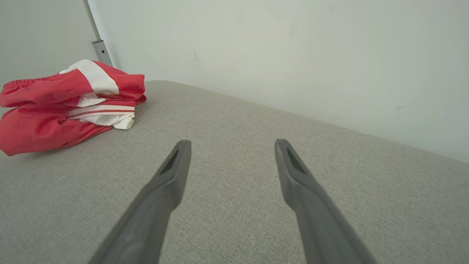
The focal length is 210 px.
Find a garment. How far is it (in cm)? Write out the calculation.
Position in the image: (71, 105)
Opposite edges: (59, 72), (79, 142)
Size in the image = √((79 − 59)² + (142 − 72)²) = 73 px
Real size ≈ 11.4 cm
Depth = focal length × real size ÷ size in the image = 210 × 11.4 ÷ 73 = 32.8 cm
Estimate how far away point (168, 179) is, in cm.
7.9
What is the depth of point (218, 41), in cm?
58.9
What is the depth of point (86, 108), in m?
0.338
